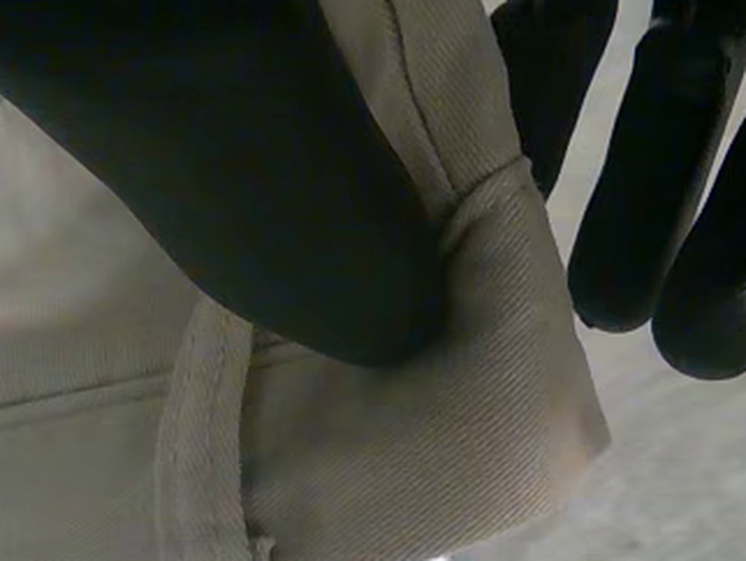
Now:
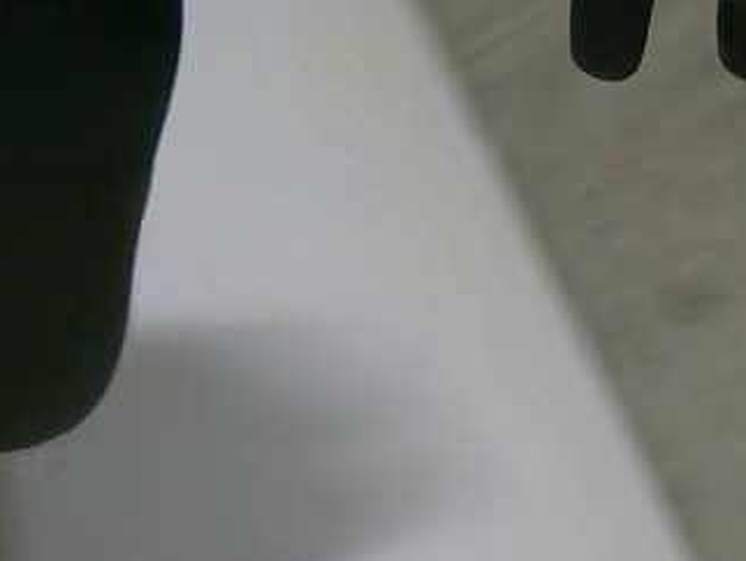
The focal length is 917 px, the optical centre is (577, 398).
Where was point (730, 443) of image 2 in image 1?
out of view
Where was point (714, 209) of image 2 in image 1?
out of view
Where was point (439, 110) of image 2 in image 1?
out of view
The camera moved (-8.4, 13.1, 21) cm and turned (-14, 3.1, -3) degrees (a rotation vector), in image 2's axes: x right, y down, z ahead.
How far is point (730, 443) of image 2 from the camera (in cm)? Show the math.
Match in image 1: out of view, so can't triangulate
Depth by eye ≈ 55.2 cm
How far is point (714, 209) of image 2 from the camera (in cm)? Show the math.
Match in image 1: out of view, so can't triangulate
Depth by eye ≈ 54.0 cm
